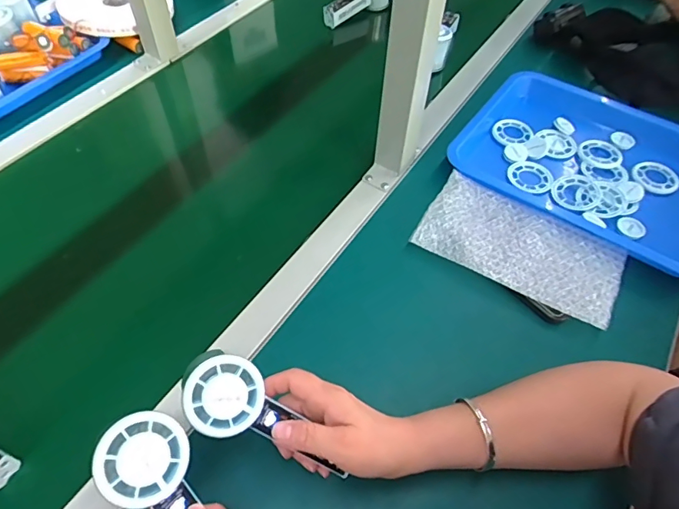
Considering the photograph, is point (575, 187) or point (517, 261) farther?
point (575, 187)

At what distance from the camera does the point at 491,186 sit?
596mm

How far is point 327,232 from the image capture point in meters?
0.58

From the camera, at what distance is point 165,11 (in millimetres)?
715

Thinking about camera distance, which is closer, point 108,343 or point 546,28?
point 108,343

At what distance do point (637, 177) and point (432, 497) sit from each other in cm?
51.5

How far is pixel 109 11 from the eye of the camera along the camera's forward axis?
0.77 metres

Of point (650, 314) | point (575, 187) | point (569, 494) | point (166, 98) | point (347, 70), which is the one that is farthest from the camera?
point (347, 70)

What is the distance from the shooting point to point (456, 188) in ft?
1.94

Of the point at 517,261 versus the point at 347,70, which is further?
the point at 347,70

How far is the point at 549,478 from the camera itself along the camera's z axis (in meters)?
0.40

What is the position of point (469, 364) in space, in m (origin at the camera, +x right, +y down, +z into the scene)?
(0.135, 0.115, 0.498)

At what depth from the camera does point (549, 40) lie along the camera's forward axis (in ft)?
2.75

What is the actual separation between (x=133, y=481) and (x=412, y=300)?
324 mm

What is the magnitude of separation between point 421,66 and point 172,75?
474mm

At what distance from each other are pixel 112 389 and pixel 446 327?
0.37m

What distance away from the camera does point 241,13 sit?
3.034 feet

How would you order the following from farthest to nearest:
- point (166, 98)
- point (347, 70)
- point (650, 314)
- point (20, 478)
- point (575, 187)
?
point (347, 70)
point (166, 98)
point (575, 187)
point (650, 314)
point (20, 478)

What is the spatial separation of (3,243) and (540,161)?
76.7 cm

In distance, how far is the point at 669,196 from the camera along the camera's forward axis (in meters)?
0.64

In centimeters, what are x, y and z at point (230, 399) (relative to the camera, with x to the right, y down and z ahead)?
(-7.9, 10.4, 34.2)

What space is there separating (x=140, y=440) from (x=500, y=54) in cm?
75.7

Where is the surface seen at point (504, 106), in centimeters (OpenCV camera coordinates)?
(24.3, -21.8, 70.4)
